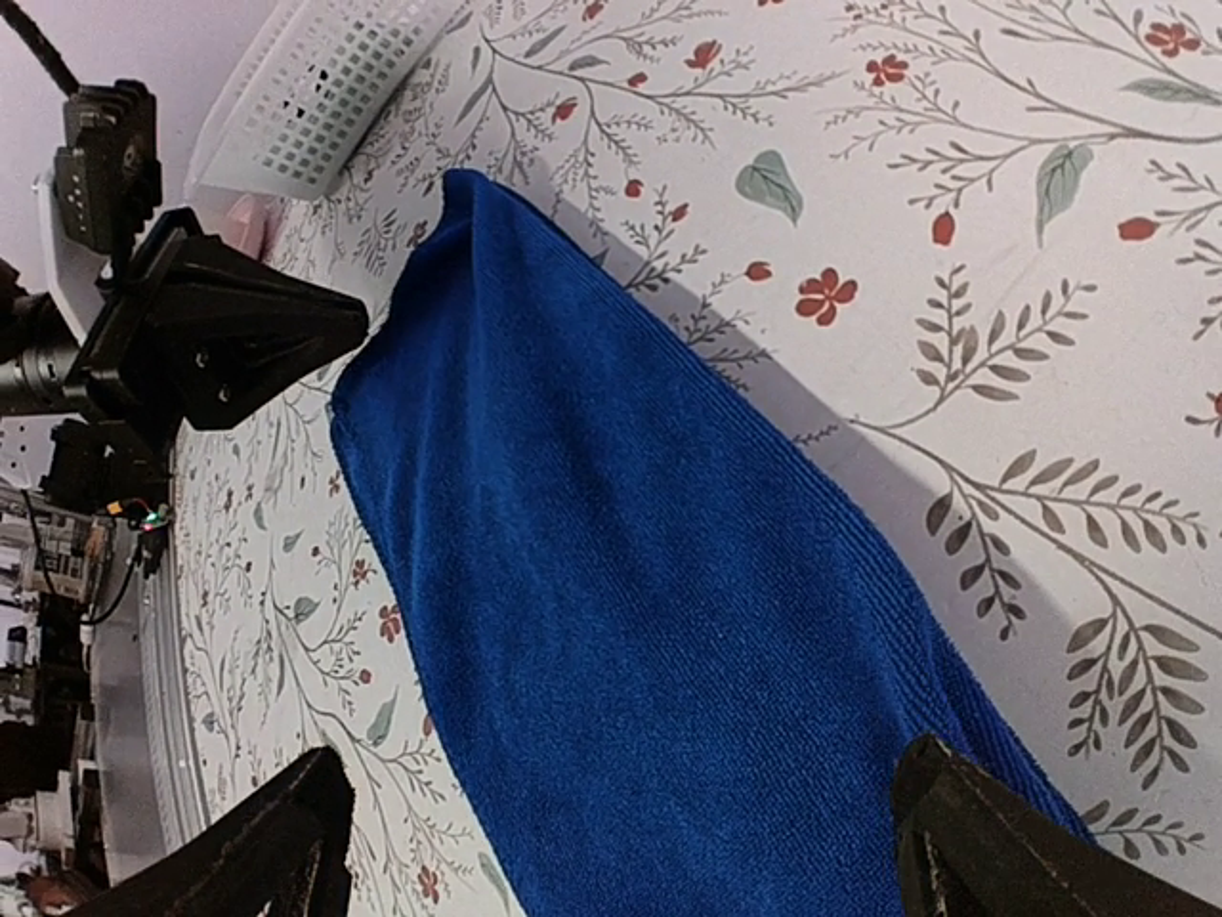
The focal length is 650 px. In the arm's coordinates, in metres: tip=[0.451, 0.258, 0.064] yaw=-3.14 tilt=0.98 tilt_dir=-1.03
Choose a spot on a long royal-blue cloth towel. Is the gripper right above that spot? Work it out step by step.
Long royal-blue cloth towel: pixel (684, 663)
Going straight down, the gripper lands at: (766, 750)
Gap right in the image ≈ -0.021 m
Gap up in the image ≈ 0.022 m
Image right, in the arm's axes = (cos(yaw), sin(yaw)) = (cos(-3.14), sin(-3.14)) = (-1.000, -0.002)
Image up, in the arm's axes = (-sin(yaw), cos(yaw)) = (0.002, -1.000)
Move = gap right × image right + gap up × image up = -0.021 × (-1.000, -0.002) + 0.022 × (0.002, -1.000) = (0.021, -0.022) m
New position = tip + move = (0.451, 0.258) + (0.021, -0.022) = (0.472, 0.236) m
Length of the move = √(0.021² + (-0.022)²) = 0.030 m
Lined up (within 0.02 m)? 0.030 ≥ 0.02, so no
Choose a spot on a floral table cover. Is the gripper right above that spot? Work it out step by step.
Floral table cover: pixel (927, 220)
Going straight down, the gripper lands at: (766, 750)
Gap right in the image ≈ 0.056 m
Gap up in the image ≈ 0.122 m
Image right, in the arm's axes = (cos(yaw), sin(yaw)) = (cos(-3.14), sin(-3.14)) = (-1.000, -0.002)
Image up, in the arm's axes = (-sin(yaw), cos(yaw)) = (0.002, -1.000)
Move = gap right × image right + gap up × image up = 0.056 × (-1.000, -0.002) + 0.122 × (0.002, -1.000) = (-0.056, -0.122) m
New position = tip + move = (0.451, 0.258) + (-0.056, -0.122) = (0.395, 0.136) m
Length of the move = √((-0.056)² + (-0.122)²) = 0.134 m
Lined up (within 0.02 m)? 0.134 ≥ 0.02, so no
